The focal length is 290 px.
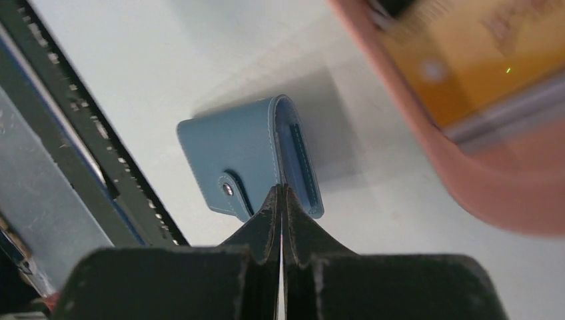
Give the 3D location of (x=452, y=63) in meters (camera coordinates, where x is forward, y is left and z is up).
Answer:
(0.127, -0.075, 0.043)

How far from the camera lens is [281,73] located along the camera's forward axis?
6.94 inches

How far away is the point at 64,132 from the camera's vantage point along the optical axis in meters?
0.307

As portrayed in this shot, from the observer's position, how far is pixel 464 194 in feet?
0.395

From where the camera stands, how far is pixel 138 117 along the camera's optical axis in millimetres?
250

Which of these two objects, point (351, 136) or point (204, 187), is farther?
point (204, 187)

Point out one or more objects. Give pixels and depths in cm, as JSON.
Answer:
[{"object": "yellow-orange card", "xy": [480, 60], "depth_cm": 12.2}]

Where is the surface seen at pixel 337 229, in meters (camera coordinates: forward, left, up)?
(0.206, -0.038, -0.050)

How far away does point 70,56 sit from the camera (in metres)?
0.257

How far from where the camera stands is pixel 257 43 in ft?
0.574

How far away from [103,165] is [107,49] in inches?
5.02

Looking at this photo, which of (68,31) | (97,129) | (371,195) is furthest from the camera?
(97,129)

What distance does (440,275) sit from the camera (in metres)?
0.031

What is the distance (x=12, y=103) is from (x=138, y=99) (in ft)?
0.679

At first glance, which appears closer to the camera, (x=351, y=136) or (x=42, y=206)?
(x=351, y=136)

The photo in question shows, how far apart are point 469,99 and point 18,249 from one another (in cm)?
72.1

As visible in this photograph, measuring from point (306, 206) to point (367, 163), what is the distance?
0.153ft

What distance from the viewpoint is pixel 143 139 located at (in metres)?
0.260
